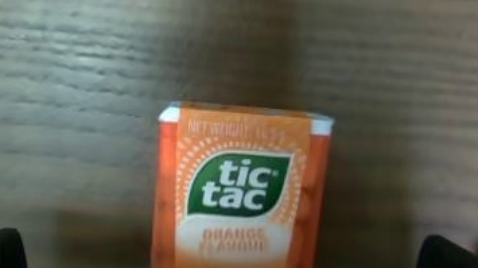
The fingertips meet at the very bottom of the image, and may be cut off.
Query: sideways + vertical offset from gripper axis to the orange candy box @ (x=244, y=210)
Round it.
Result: right 1 centimetre, then up 2 centimetres
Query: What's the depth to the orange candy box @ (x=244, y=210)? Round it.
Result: 8 centimetres
